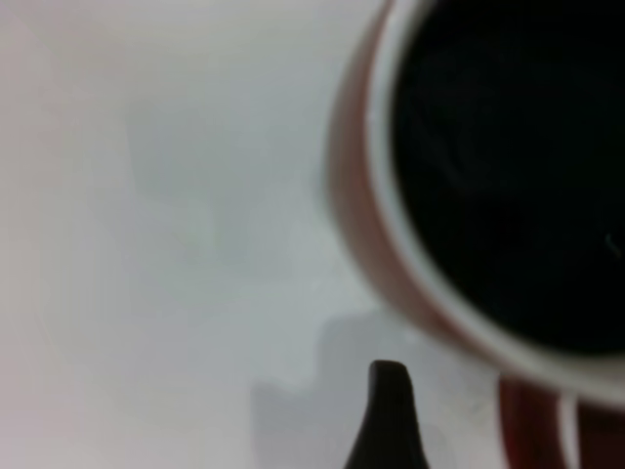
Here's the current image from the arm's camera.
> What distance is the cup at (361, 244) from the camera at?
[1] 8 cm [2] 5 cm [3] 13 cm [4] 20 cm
4
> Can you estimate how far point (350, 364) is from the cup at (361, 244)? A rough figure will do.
4 cm
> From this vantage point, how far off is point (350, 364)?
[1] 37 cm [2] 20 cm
2
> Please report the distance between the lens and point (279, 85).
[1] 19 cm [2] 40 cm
1
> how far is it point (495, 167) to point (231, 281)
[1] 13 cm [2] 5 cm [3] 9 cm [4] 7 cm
3
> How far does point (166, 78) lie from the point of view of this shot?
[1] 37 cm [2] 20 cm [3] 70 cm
2
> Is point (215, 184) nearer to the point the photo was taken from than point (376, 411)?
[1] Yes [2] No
2
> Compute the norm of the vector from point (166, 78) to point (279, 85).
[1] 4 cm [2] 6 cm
1
